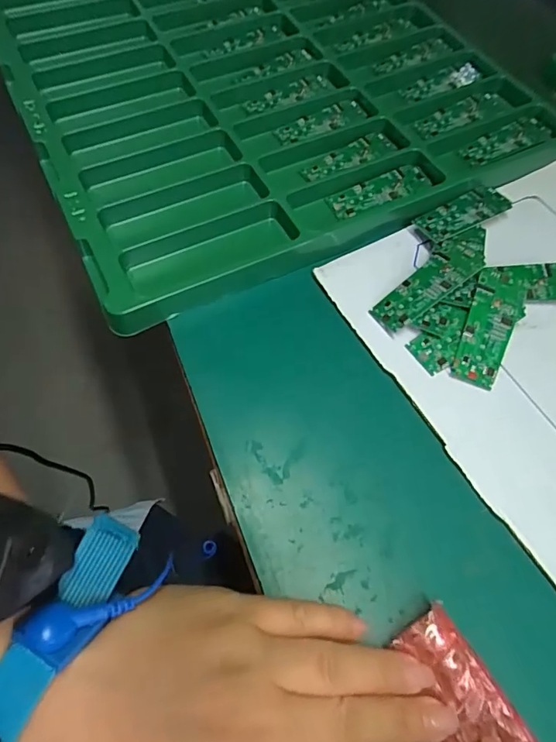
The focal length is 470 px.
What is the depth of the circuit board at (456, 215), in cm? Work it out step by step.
Endpoints: (417, 235), (501, 194)
Real span ≈ 6.4 cm
Span in the image = √((501 - 417)² + (235 - 194)²) = 93 px
Distance from the camera = focal length × real span / span in the image = 470 × 6.4 / 93 = 32.3 cm
